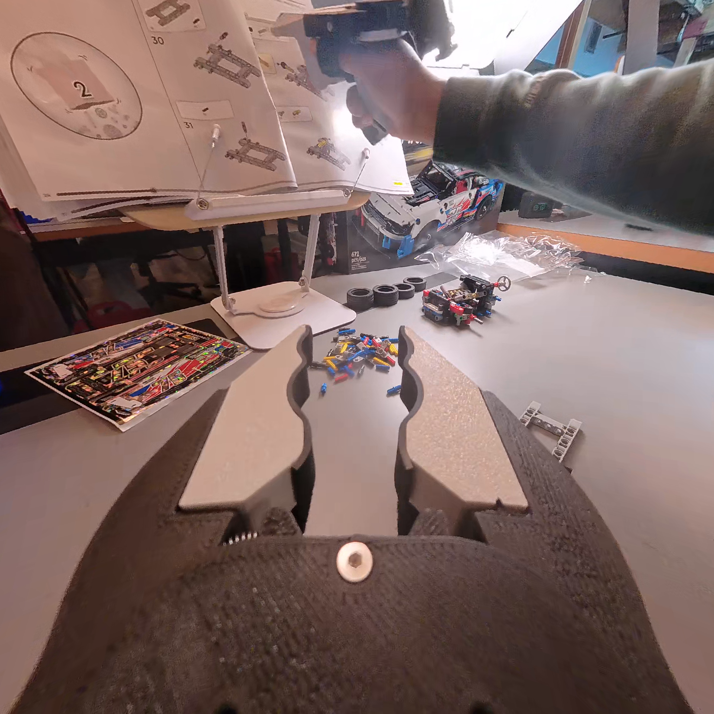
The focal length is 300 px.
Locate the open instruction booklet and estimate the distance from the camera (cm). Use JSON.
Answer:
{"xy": [154, 96], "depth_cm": 29.4}

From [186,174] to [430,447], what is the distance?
0.367 m

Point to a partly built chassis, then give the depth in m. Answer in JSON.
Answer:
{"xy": [459, 299], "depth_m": 0.431}

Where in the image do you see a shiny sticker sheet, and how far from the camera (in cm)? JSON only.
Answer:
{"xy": [135, 367], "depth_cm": 35.2}

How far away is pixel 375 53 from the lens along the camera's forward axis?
29.0 centimetres

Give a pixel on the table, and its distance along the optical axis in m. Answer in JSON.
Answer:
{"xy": [579, 367], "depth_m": 0.339}

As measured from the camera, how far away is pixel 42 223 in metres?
1.221

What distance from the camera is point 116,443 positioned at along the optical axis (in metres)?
0.257

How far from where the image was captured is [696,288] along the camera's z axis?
53.4cm

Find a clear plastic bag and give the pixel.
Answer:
(502, 255)

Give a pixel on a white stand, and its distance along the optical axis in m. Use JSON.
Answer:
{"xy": [282, 313], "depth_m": 0.456}

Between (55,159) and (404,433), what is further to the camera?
(55,159)

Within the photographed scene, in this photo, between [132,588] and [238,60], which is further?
[238,60]

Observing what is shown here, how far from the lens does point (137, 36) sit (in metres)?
0.287

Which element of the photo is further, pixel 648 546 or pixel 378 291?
pixel 378 291

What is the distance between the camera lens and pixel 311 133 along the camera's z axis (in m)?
0.380

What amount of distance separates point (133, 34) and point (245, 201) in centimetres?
16.9

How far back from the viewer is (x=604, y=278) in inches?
22.99

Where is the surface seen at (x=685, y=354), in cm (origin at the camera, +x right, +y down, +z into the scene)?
(39.3, -0.3, 35.8)

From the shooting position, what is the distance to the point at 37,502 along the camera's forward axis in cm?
21.3

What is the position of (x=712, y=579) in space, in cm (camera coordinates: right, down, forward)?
(19.9, 12.4, 16.7)

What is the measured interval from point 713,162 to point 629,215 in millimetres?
56

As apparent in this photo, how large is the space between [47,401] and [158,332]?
0.150m
